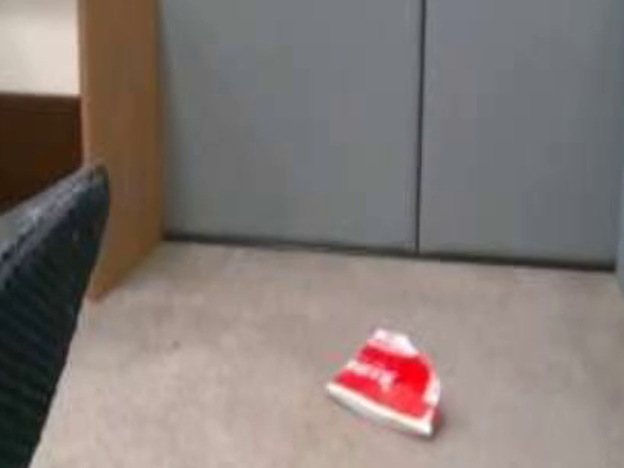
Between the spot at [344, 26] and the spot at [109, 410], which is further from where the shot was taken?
spot at [344, 26]
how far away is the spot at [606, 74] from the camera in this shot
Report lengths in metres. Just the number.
1.40
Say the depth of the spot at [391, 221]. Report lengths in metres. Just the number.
1.56
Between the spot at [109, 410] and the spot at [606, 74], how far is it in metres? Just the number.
1.00
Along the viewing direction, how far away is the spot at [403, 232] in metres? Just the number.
1.56
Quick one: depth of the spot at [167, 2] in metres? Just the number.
1.54
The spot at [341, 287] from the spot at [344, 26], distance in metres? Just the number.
0.39
